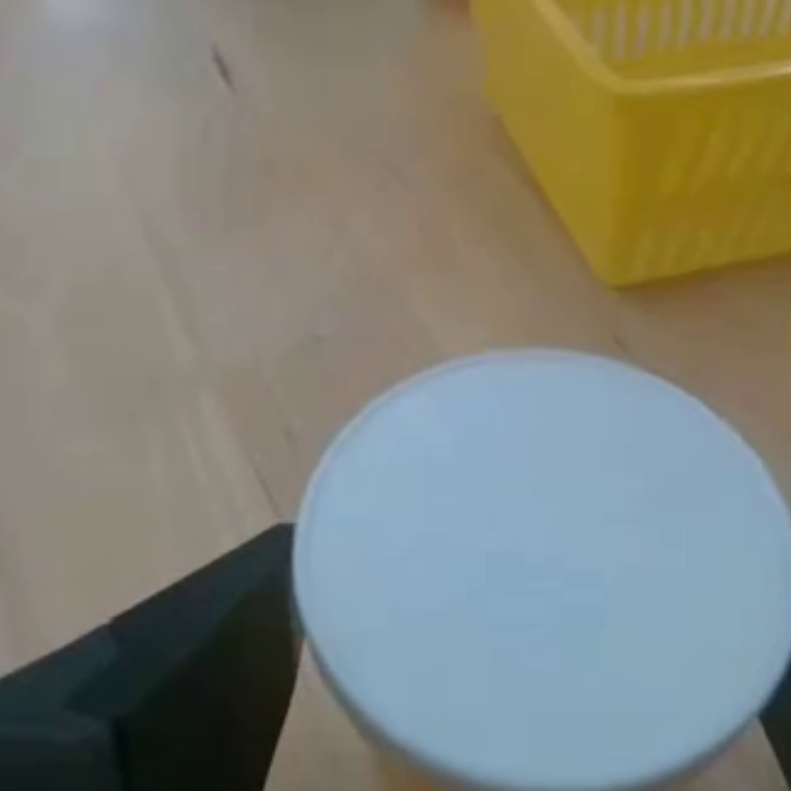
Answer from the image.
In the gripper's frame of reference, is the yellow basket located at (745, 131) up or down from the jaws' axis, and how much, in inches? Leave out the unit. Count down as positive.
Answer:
-2.3
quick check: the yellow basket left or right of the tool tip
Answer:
right
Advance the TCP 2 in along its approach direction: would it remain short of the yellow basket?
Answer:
Yes
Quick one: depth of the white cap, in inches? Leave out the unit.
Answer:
2.8
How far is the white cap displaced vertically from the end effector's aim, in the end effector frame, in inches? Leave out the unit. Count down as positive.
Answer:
-0.8
